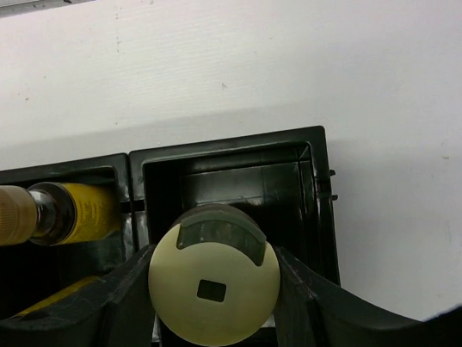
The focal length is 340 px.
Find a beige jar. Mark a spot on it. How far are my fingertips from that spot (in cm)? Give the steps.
Where the fingertips would meet: at (214, 252), depth ≈ 14.9 cm
Beige jar: at (212, 286), depth ≈ 11.7 cm
Forward = object depth - fingertip depth = 11.7 - 14.9 = -3.2 cm
Right of the fingertips ≈ 0.0 cm
Down from the fingertips ≈ 0.7 cm
Total distance = sqrt(forward^2 + right^2 + down^2) = sqrt((-3.2)^2 + 0.0^2 + 0.7^2) = 3.3 cm
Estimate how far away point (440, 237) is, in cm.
25.4
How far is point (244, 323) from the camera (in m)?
0.119
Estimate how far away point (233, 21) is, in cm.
28.1
